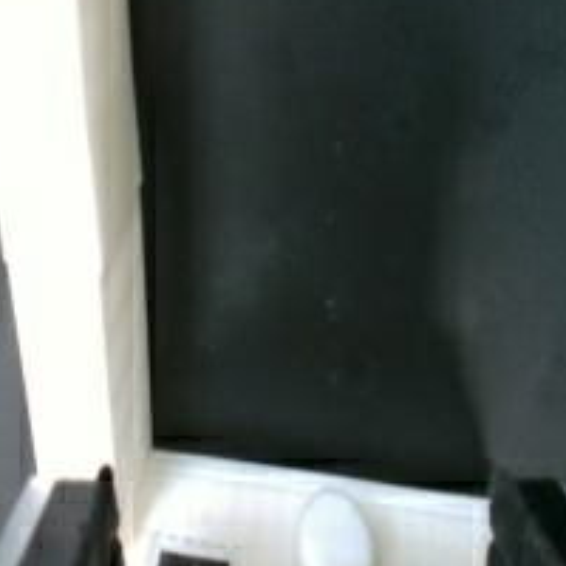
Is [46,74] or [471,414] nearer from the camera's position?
[46,74]

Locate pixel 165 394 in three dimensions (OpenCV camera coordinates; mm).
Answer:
(-38, 20, 144)

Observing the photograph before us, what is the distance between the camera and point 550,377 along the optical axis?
13.8 cm

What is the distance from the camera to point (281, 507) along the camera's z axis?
131 mm

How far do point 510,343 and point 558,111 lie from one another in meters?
0.040

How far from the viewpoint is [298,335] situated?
0.137 meters

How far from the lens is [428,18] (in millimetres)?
110

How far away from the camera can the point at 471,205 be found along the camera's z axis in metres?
0.123

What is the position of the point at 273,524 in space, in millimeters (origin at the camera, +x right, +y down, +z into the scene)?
(-3, 37, 123)

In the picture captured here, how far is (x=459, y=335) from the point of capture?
0.135 metres

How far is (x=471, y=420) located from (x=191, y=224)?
9.3 centimetres

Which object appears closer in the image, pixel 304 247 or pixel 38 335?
pixel 38 335

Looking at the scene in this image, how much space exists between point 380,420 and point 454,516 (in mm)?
26

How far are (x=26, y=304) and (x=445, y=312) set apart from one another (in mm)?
111

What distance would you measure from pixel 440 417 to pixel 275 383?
0.172 feet

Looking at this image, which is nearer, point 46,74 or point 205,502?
point 46,74

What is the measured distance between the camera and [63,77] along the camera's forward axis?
0.088 m

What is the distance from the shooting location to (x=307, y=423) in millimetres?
146

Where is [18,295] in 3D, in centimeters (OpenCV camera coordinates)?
(-6.0, 0.2, 10.0)

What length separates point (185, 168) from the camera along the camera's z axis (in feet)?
0.401

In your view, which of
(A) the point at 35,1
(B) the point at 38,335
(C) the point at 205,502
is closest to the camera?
(A) the point at 35,1

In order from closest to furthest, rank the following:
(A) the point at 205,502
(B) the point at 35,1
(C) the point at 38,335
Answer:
(B) the point at 35,1, (C) the point at 38,335, (A) the point at 205,502
